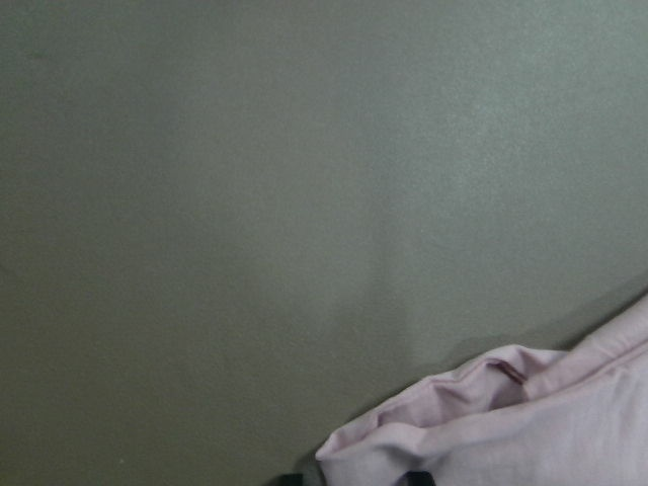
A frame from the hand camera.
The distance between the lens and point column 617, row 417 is 0.16 meters.
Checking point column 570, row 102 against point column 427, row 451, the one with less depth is point column 427, row 451.
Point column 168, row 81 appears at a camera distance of 0.15 meters.
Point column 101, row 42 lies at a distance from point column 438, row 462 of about 0.17 meters.
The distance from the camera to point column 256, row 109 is 0.16 meters.
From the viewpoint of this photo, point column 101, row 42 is 0.15 meters away.
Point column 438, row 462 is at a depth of 0.15 meters.
